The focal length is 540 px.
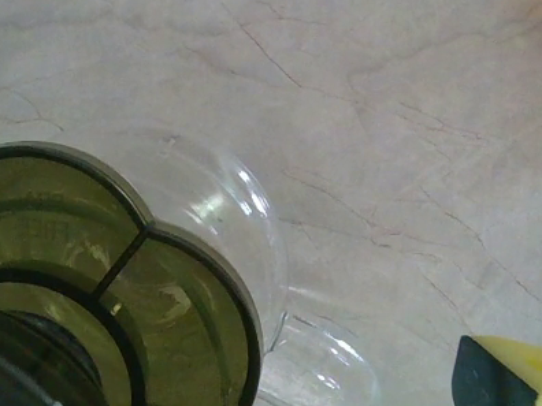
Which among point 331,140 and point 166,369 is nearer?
point 166,369

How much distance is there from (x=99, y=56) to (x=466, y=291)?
0.161m

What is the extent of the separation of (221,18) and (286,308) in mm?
110

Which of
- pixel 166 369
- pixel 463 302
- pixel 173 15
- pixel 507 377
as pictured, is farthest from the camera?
pixel 463 302

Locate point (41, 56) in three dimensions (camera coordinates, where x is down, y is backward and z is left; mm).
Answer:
(-54, -189, 84)

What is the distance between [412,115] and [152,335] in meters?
0.131

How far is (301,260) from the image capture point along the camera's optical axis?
0.204 meters

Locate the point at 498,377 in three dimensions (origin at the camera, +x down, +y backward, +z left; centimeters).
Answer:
(2.6, -8.3, -3.3)

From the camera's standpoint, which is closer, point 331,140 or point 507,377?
point 507,377

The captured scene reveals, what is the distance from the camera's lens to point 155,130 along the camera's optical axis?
195 mm

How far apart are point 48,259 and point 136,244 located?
0.017m

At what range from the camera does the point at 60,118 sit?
0.634ft

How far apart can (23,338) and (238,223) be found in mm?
120

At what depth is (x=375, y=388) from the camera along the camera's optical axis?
0.214 meters

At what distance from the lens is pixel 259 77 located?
0.630 feet

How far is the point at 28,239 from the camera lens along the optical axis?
3.89 inches

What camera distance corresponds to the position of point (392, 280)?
206mm

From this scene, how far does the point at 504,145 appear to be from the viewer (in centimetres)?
19.8

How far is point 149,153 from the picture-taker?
0.196 meters

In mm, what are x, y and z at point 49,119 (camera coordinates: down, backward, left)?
(-31, -193, 82)

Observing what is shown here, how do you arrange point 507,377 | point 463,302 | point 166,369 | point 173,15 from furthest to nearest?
point 463,302 → point 173,15 → point 166,369 → point 507,377

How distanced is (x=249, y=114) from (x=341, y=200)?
46mm
